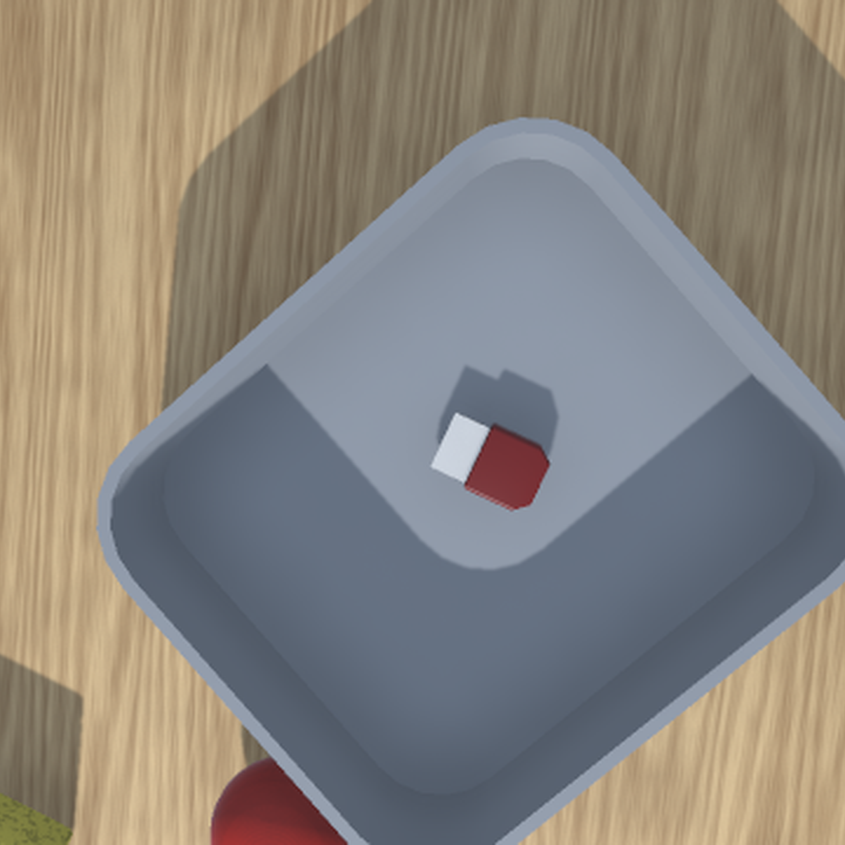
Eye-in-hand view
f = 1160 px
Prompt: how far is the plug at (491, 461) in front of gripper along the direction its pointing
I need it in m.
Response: Estimated 0.312 m.

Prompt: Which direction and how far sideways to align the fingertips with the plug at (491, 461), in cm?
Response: Probably 1.5 cm to the right.

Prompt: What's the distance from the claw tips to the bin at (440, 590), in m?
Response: 0.334 m away.

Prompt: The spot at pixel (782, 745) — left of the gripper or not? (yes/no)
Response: no

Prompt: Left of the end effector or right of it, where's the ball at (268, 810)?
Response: I'd say left.

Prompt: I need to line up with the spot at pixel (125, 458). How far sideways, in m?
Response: Around 0.113 m to the left.

